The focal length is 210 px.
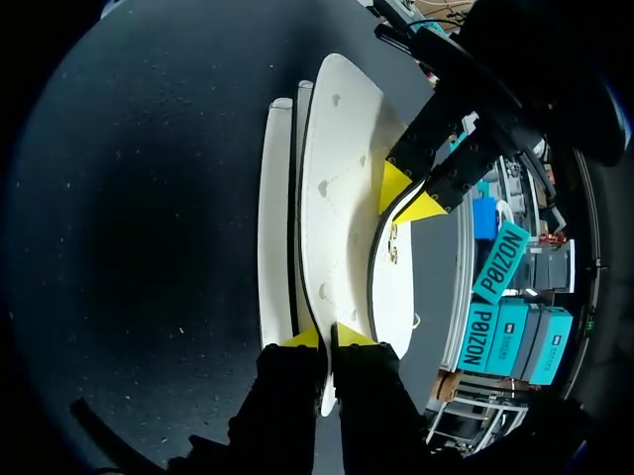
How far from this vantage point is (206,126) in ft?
0.290

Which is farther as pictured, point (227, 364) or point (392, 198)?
point (392, 198)

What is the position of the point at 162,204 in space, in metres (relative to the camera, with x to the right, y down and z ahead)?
(-0.079, -0.020, 0.077)

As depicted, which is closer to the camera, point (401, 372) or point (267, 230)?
point (267, 230)

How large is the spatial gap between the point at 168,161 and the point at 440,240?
1.279ft

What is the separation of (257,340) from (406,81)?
467mm

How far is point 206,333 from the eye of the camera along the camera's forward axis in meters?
0.091

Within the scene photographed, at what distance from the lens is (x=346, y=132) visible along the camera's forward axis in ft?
0.328

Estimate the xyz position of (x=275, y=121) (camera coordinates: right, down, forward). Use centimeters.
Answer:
(-3.3, -8.2, 11.8)

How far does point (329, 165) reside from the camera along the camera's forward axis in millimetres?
96

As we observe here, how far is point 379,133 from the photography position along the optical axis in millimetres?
124

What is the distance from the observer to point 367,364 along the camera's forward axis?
0.230 ft

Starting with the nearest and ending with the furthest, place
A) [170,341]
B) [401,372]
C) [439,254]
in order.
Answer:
[170,341], [401,372], [439,254]

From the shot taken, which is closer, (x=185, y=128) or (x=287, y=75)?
(x=185, y=128)

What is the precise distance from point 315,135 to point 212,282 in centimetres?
8.9

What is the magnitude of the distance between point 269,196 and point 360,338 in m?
0.092

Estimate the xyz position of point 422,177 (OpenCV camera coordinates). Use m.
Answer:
(0.056, -0.040, 0.109)

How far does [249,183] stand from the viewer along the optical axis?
0.359ft

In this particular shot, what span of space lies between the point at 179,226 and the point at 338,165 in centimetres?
8.5

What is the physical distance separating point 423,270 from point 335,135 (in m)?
0.247

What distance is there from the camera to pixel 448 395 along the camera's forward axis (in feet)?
2.206

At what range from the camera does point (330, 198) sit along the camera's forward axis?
0.099 metres

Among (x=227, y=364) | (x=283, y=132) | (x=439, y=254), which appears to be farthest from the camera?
(x=439, y=254)
